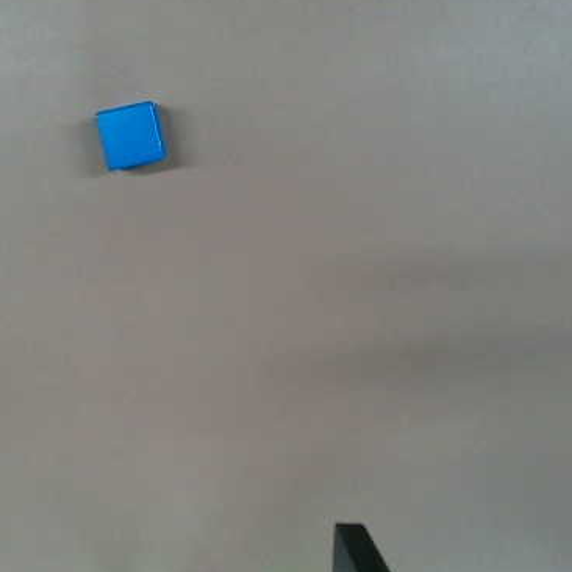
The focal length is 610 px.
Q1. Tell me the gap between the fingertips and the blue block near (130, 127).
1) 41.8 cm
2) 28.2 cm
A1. 1) 41.8 cm

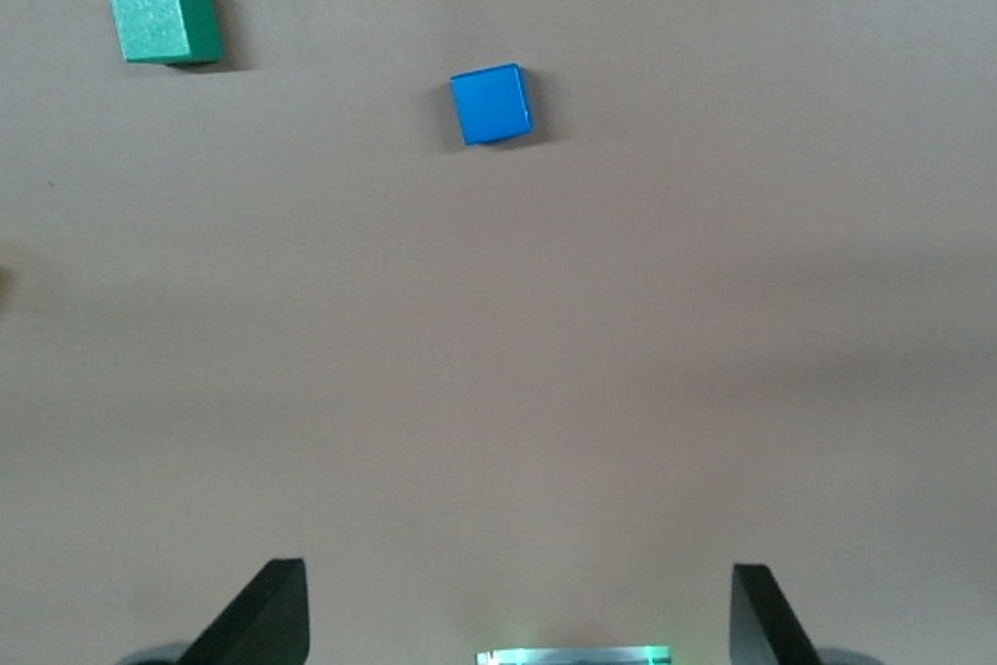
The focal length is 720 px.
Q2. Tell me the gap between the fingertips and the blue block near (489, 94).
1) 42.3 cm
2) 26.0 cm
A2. 1) 42.3 cm

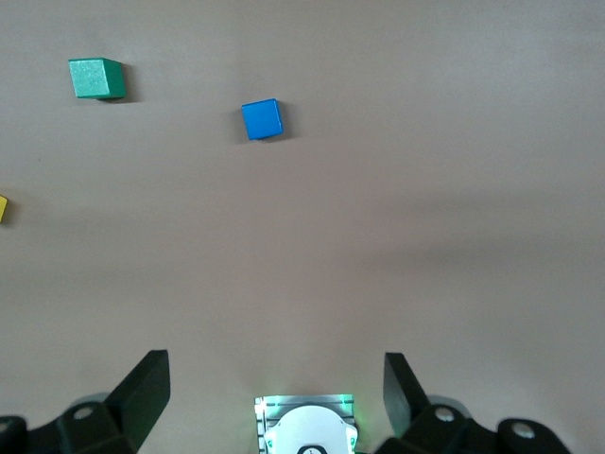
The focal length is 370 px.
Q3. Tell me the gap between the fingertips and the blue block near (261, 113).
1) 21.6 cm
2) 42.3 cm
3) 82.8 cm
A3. 2) 42.3 cm

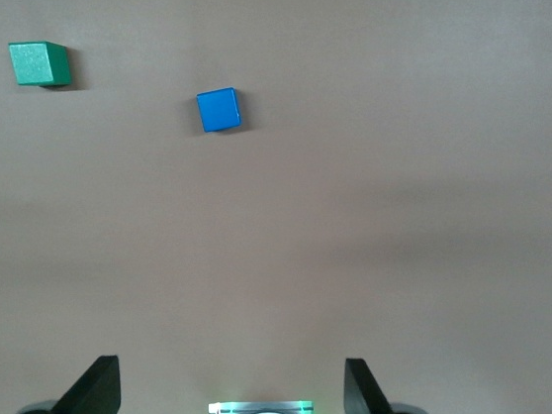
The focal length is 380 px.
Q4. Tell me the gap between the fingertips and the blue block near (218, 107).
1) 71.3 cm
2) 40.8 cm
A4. 2) 40.8 cm

